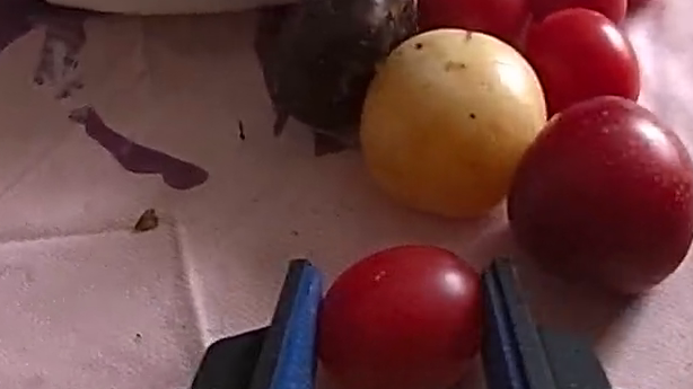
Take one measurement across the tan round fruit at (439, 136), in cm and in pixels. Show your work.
Real span ≈ 4.1 cm
Opposite edges: (404, 205), (492, 36)
Span in pixels = √((492 − 404)² + (205 − 36)²) = 191 px
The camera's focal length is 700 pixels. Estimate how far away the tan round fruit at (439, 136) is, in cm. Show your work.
Depth = focal length × real span / span in pixels = 700 × 4.1 / 191 = 15.0 cm
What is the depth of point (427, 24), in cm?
17.7
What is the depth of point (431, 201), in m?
0.142
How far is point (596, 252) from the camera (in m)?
0.122
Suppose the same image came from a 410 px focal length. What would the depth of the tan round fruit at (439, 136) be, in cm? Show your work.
Depth = focal length × real span / span in pixels = 410 × 4.1 / 191 = 8.8 cm
